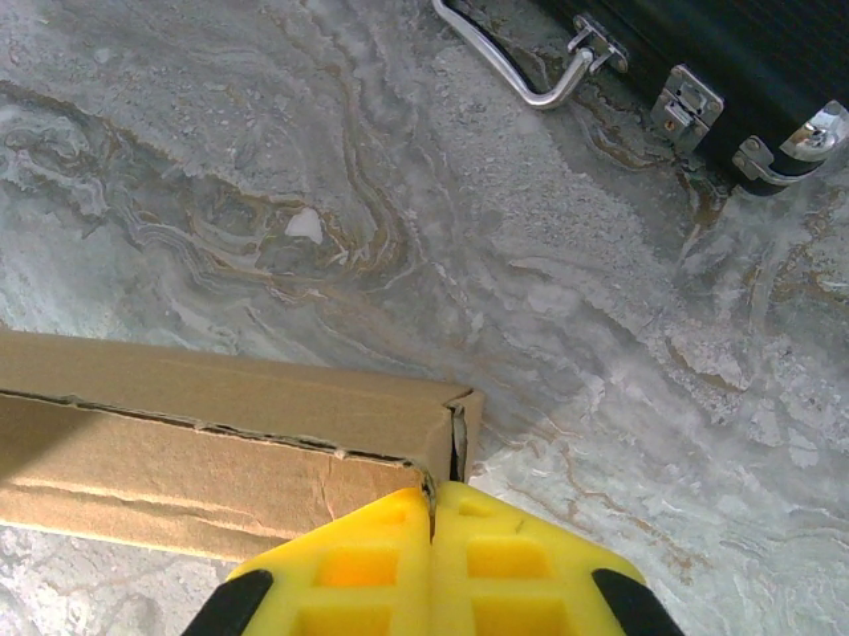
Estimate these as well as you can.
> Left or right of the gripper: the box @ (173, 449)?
Easy: left.
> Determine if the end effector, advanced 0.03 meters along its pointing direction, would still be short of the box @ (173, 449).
No.
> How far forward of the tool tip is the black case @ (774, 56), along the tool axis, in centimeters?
That'd be 13.9 centimeters.
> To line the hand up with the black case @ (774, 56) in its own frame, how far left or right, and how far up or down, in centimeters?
Move the gripper 12.6 centimeters to the right and 7.9 centimeters up.
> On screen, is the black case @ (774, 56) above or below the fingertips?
In the photo, the black case @ (774, 56) is above the fingertips.
